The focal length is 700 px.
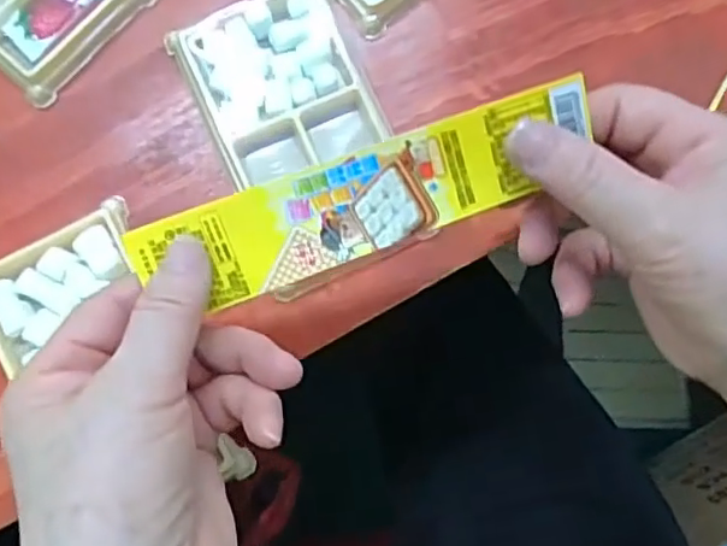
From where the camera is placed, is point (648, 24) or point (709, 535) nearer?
point (648, 24)

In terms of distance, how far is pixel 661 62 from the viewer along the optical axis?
1.118ft

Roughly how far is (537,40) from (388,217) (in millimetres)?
150

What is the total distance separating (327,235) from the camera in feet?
0.83

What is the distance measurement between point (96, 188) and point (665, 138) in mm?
246

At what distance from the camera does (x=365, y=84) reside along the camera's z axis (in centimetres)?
32.4

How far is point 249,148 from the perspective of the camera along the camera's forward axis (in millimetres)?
320

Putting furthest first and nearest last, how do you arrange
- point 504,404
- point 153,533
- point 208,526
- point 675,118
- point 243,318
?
point 504,404 → point 243,318 → point 675,118 → point 208,526 → point 153,533

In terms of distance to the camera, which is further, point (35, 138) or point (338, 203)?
point (35, 138)

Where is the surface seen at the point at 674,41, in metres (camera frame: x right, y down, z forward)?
(0.154, -0.114, 0.345)

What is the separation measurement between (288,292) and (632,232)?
0.15 metres

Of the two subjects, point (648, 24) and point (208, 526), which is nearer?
point (208, 526)

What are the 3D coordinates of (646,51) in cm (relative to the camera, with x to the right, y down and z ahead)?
(13.9, -10.9, 34.2)

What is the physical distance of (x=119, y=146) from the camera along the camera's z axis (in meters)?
0.33

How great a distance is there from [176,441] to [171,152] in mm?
172

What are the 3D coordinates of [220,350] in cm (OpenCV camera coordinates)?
(-5.3, 2.8, 25.9)

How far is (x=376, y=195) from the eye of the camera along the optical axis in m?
0.25

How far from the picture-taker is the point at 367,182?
251mm

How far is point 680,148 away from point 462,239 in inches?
4.24

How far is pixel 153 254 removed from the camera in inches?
9.68

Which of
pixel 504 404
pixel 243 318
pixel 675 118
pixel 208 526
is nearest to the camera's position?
pixel 208 526

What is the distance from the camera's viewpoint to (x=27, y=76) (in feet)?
1.05

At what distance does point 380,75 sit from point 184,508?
217 mm
